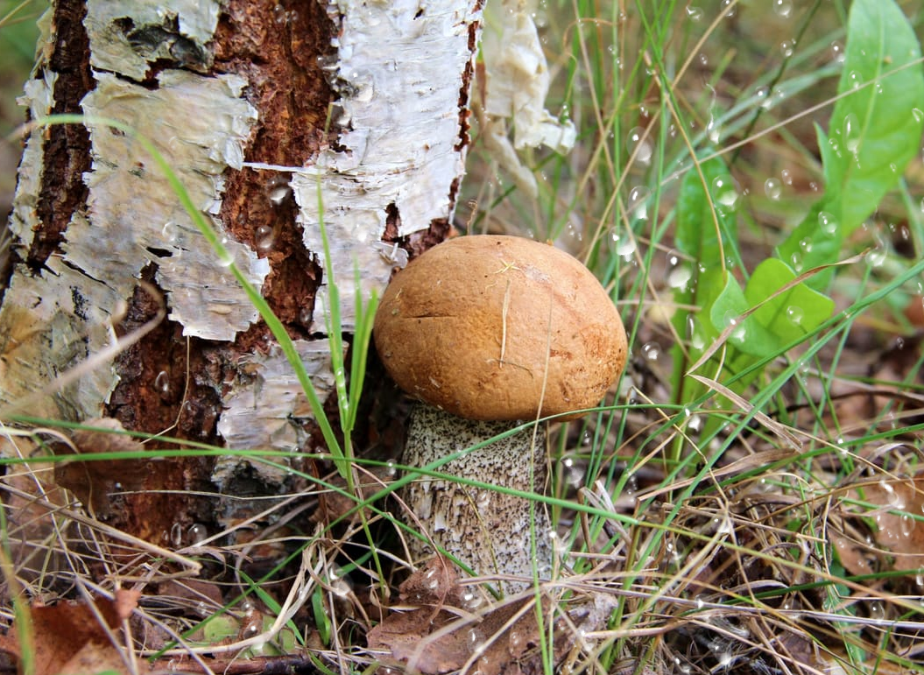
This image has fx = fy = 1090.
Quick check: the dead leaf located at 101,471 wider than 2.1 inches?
no

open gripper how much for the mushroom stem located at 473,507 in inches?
around 1.9 inches

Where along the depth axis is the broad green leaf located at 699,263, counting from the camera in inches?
around 15.9 inches

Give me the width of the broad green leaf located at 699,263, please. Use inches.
around 0.8 inches

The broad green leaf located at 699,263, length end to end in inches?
around 3.5 inches

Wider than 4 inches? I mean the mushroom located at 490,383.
no

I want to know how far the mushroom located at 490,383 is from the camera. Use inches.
around 11.7 inches

